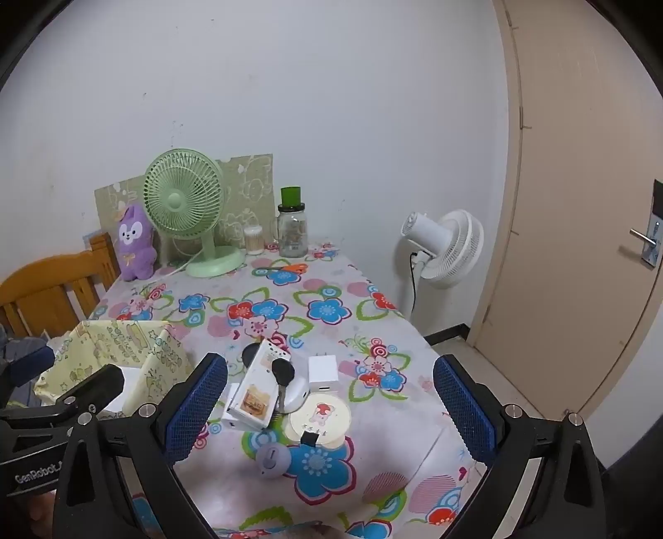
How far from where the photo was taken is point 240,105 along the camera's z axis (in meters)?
0.557

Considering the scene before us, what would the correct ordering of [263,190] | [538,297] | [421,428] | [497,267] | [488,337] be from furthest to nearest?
[488,337] > [497,267] > [538,297] > [263,190] > [421,428]

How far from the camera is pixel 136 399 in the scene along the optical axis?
0.181 meters

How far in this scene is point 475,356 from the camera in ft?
4.188

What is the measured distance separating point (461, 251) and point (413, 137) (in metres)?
0.430

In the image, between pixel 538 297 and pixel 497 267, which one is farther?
pixel 497 267

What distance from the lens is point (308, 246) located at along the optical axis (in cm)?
75.7

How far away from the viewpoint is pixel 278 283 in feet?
1.839

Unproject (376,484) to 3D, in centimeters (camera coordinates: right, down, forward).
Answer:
(4.8, 20.2, 19.6)

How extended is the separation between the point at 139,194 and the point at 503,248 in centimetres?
149.2

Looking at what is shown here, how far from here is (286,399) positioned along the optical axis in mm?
265

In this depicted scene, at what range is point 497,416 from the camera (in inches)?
2.39

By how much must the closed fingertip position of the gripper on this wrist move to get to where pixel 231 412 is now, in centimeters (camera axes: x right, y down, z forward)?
(-10.0, 9.5, 9.4)

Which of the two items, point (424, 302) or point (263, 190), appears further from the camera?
point (424, 302)

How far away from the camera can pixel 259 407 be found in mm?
237

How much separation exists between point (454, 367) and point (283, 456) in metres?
0.217

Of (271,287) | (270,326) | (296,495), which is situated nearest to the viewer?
(296,495)

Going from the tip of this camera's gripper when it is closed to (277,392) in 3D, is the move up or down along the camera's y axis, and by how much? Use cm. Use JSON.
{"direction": "down", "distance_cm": 8.7}

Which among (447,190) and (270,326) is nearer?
(270,326)

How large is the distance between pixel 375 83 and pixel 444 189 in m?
0.489

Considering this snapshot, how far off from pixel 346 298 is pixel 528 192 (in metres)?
1.005

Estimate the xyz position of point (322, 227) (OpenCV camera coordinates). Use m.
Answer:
(-0.023, -0.186, 0.822)

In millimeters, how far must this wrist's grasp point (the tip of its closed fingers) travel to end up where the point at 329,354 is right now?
250

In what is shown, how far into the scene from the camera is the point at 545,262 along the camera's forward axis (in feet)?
2.652

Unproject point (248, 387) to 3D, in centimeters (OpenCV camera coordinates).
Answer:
(-8.7, 11.1, 25.0)

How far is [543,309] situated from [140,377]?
1330 mm

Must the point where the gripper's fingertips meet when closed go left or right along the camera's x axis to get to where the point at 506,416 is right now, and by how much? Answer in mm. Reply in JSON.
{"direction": "right", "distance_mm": 56}
